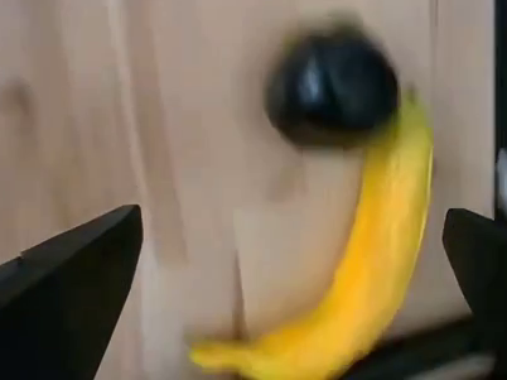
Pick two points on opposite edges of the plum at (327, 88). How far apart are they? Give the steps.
Actual span ≈ 6.4 cm
Endpoints: (292, 42), (365, 138)
Apparent span = √((365 − 292)² + (138 − 42)²) = 121 px
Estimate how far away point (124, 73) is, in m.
0.205
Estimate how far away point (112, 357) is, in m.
0.223
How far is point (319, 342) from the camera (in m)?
0.237
